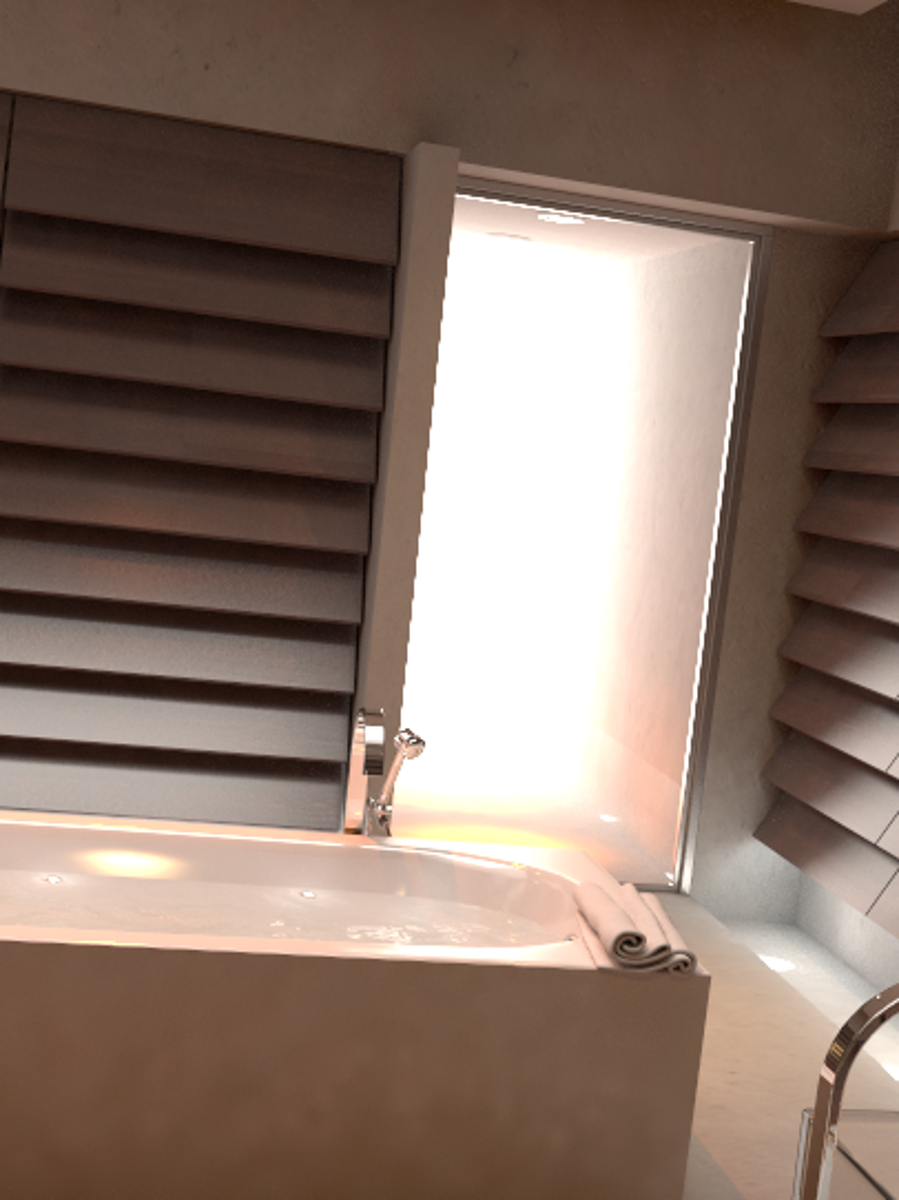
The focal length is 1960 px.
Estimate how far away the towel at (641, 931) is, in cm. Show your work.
Endpoints: (577, 885), (693, 968)
Physical size ≈ 23.5 cm
Size in the image = √((693 − 577)² + (968 − 885)²) = 143 px
Depth = focal length × physical size / size in the image = 1960 × 23.5 / 143 = 322.1 cm
